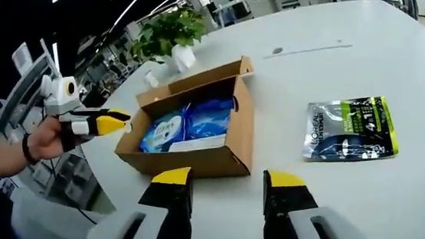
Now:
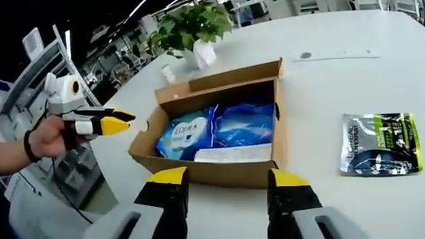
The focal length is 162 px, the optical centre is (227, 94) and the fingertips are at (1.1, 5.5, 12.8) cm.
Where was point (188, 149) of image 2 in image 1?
[166, 145]
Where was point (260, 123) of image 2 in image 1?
[224, 116]
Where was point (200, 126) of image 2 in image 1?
[176, 124]
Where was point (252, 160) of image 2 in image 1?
[211, 147]
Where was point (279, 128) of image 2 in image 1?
[236, 118]
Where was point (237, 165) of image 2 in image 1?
[199, 152]
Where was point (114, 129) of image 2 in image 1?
[110, 127]
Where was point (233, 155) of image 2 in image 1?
[199, 144]
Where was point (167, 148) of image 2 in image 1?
[149, 147]
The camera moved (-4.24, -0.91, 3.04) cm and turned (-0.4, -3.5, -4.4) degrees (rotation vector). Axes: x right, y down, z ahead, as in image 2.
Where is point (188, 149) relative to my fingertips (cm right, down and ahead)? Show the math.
Same point in image 1: (166, 145)
Lens distortion: too large to triangulate
Depth by eye: about 28.5 cm
Right of the camera: about -7.3 cm
Down from the camera: about 10.4 cm
Offset = (right, down, depth) - fingertips = (-7.3, 10.4, 28.5) - (1.1, 5.5, 12.8) = (-8.4, 4.9, 15.7) cm
Is that point where the fingertips would close? no
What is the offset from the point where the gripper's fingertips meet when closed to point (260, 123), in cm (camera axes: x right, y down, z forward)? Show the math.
Same point in image 1: (224, 116)
Lens distortion: small
Corrected for the turn = (224, 116) rotated by (0.4, 3.5, 4.4) degrees = (232, 115)
Shift in x = 232 - 260 = -28 px
Pixels from centre = 232 - 227 = 5 px
Depth = (focal length * move right - pixels from centre * move ahead) / shift = (162 * (-4.24) - 5 * 3.04) / (-28) = (-686.88 - 15.2) / (-28) = -702.08 / (-28) = 25.1 cm
Right of the camera: about 5.2 cm
Down from the camera: about 4.7 cm
Offset = (right, down, depth) - fingertips = (5.2, 4.7, 25.1) - (1.1, 5.5, 12.8) = (4.1, -0.8, 12.3) cm
Is that point where the fingertips would close? no
